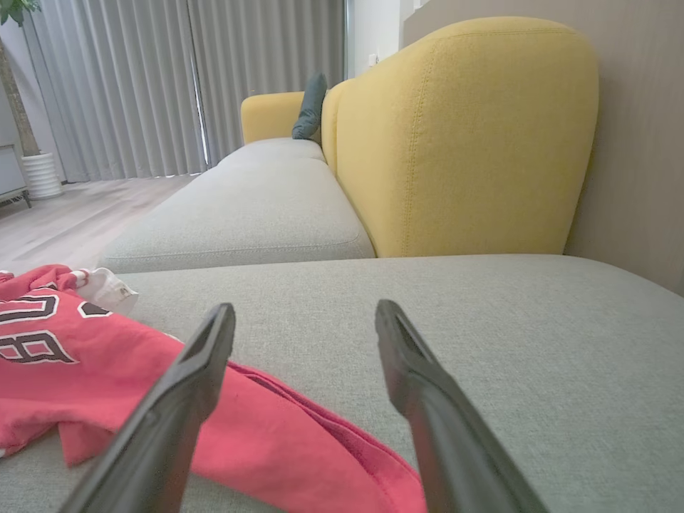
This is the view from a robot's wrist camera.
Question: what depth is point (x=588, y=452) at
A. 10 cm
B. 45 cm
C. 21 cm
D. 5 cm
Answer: C.

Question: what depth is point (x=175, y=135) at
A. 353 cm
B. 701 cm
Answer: A.

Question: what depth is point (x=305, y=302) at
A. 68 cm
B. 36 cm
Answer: B.

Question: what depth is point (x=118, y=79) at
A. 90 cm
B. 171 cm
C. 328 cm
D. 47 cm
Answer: C.

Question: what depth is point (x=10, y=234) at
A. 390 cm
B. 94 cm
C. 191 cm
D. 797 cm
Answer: C.

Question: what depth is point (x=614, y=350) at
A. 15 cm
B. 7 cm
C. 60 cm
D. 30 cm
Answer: D.

